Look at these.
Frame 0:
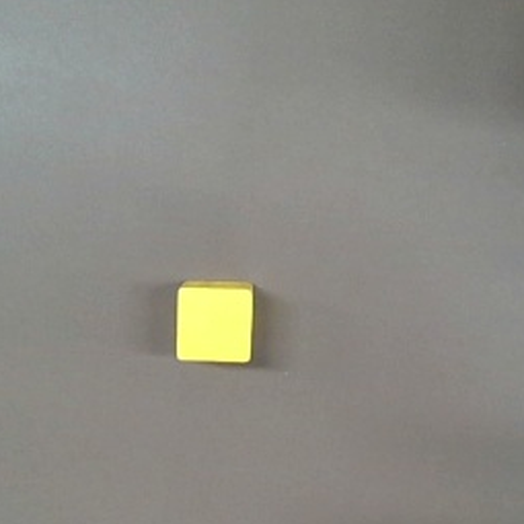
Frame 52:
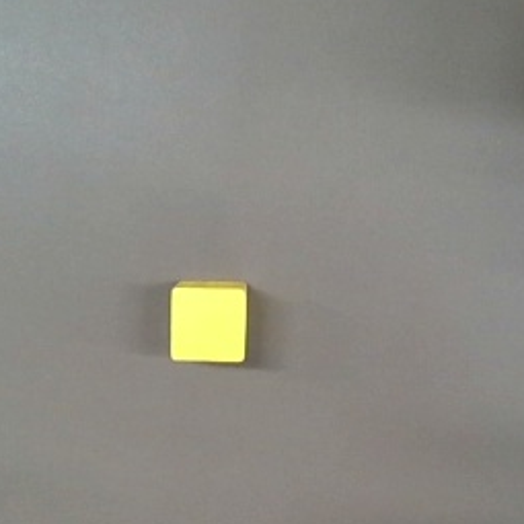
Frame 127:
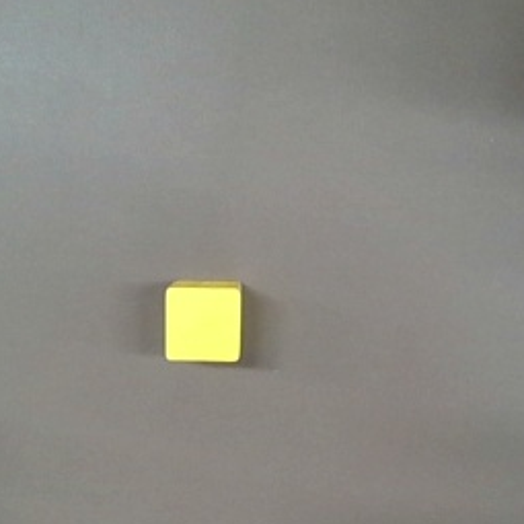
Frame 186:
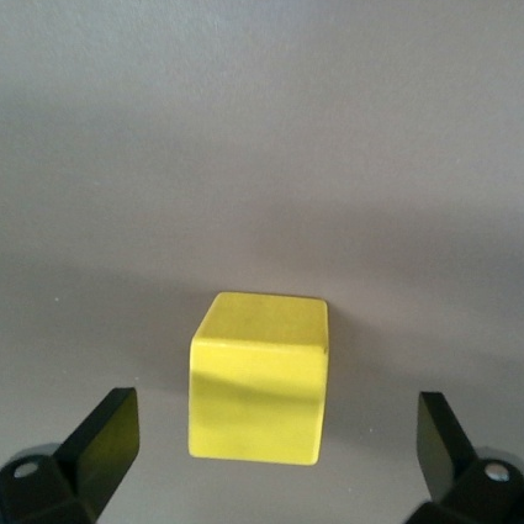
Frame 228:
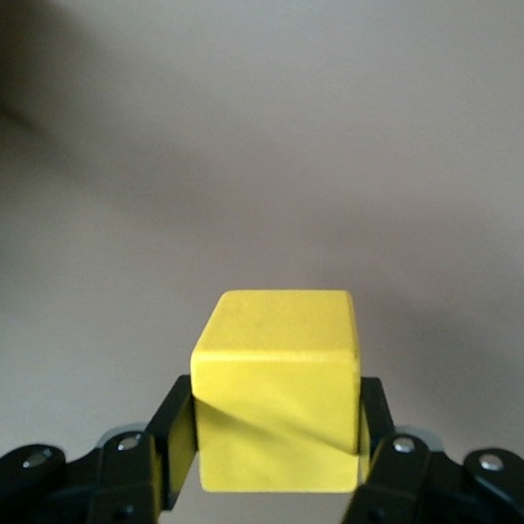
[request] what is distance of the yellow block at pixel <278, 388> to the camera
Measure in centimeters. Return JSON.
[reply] {"estimate_cm": 13.9}
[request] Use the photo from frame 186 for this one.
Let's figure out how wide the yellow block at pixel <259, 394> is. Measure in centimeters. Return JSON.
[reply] {"estimate_cm": 5.0}
